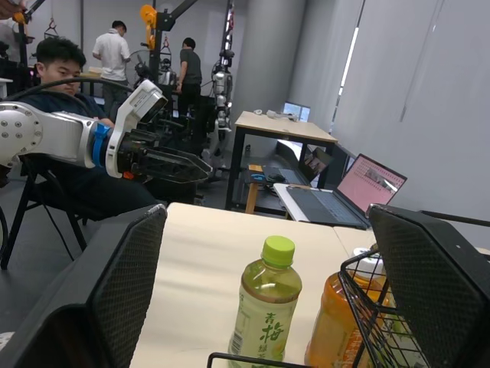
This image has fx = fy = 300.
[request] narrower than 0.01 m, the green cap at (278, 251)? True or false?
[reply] False.
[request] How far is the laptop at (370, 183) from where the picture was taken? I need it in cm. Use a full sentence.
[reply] In this image, the depth of the laptop at (370, 183) is roughly 115.4 cm.
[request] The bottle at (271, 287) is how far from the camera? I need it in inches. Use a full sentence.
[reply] The estimated depth of the bottle at (271, 287) from the camera is 11.6 in.
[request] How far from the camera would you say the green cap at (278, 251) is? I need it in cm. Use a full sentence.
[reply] From the viewpoint of this photo, the green cap at (278, 251) is 29.4 cm away.
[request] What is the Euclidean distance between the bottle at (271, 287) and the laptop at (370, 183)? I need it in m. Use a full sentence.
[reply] A straight line from the bottle at (271, 287) to the laptop at (370, 183) would be 0.980 m long.
